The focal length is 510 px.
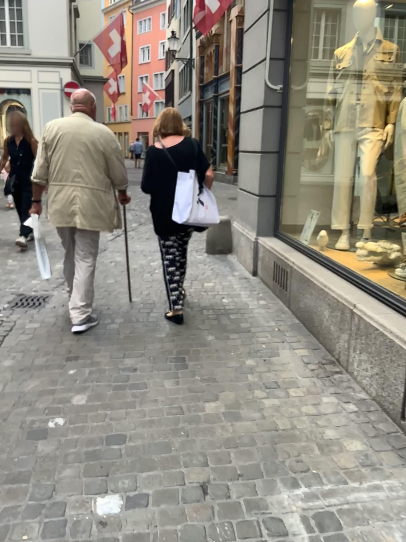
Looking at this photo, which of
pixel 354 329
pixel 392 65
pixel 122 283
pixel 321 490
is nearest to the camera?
pixel 321 490

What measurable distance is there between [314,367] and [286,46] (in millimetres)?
2956

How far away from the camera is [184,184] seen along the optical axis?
11.8 ft

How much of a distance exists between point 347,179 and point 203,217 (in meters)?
1.35

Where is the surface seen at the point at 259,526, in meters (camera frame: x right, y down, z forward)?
(0.20, 0.88, 1.78)

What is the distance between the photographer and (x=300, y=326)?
143 inches

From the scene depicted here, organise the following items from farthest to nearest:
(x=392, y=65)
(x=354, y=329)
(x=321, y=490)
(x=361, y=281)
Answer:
1. (x=392, y=65)
2. (x=361, y=281)
3. (x=354, y=329)
4. (x=321, y=490)

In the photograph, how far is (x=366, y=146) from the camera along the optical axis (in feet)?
12.4

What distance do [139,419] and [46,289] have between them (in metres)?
2.50

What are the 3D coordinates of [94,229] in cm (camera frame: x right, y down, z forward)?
(-77, -29, 359)

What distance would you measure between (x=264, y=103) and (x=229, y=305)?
1.99 metres

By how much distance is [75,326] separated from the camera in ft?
11.4

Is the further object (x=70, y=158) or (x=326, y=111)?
(x=326, y=111)

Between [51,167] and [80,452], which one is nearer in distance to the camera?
[80,452]

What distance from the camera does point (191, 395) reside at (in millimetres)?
2679

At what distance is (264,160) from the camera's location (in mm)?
4862

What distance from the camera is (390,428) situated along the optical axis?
2.37 metres

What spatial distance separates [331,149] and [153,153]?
6.35 ft

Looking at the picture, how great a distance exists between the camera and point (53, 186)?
11.4 ft

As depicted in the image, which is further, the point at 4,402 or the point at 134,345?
the point at 134,345

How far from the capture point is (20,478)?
2054 millimetres

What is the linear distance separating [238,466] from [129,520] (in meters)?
0.51

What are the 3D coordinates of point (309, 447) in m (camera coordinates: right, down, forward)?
(0.46, 0.76, 2.22)
